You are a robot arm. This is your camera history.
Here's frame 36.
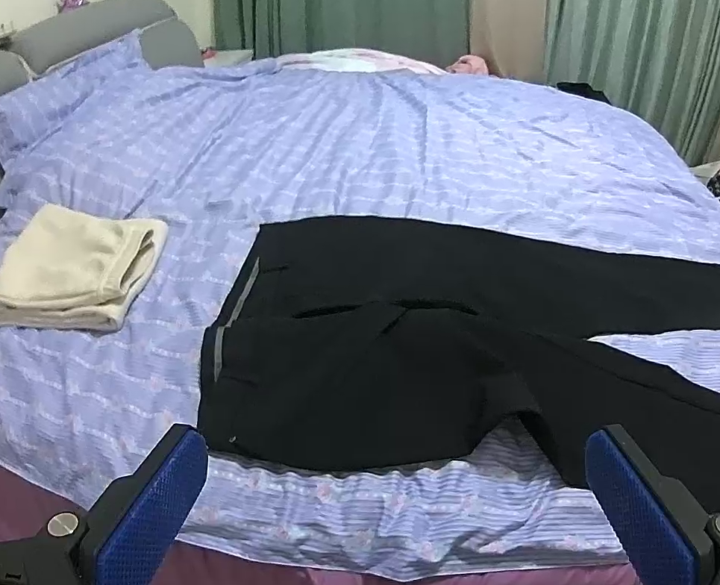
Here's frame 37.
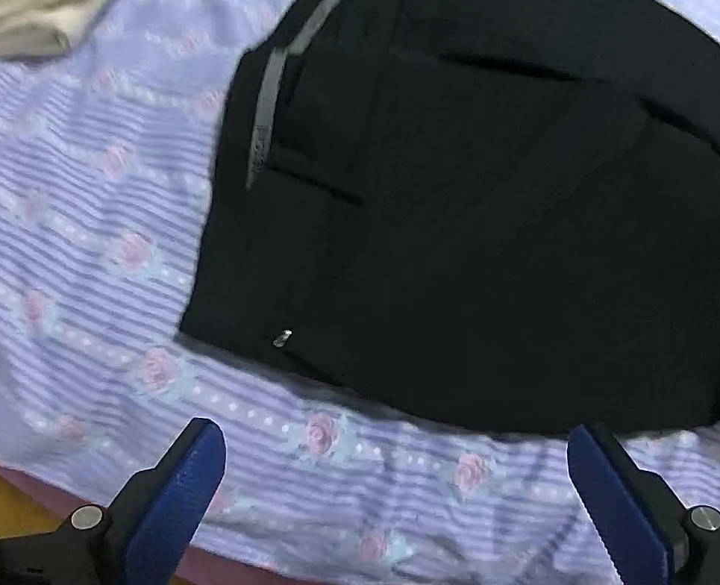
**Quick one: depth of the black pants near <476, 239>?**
0.22 m

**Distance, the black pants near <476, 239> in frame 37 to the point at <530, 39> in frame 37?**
0.19 m

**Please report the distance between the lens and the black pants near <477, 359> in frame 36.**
0.54 m

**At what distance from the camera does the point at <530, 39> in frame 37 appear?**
0.29 m

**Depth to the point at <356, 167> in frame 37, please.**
0.23 m

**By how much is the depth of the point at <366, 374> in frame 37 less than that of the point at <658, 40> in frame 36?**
1.62 m

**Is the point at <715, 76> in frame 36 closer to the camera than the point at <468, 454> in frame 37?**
no

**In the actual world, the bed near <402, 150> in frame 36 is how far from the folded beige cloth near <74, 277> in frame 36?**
0.74 m

